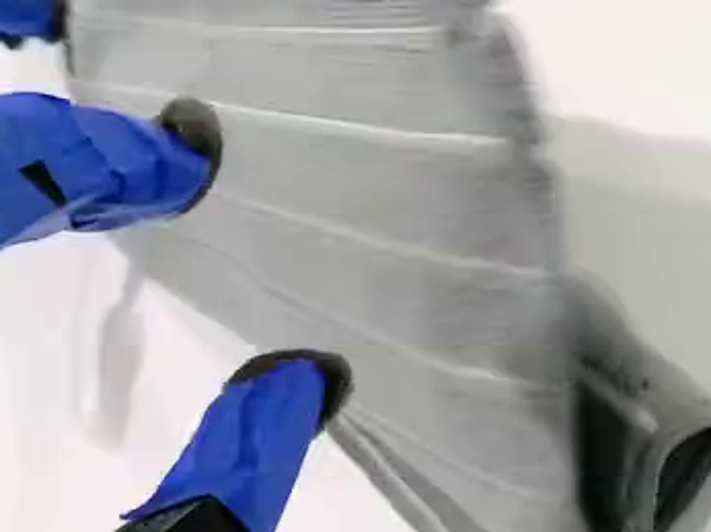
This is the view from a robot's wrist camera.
The range from the camera to the surface at (654, 206) is 9.0 inches.
The depth of the surface at (656, 442) is 8.3 inches.
Relative to the camera, the surface at (216, 257) sits at a depth of 15.1 inches.
The photo places the surface at (188, 407) at a depth of 15.6 inches.
The camera sees the surface at (469, 233) at a depth of 10.0 inches.
Along the camera's viewing axis, the surface at (270, 40) is 14.5 inches out.
The surface at (327, 107) sits 12.9 inches from the camera.
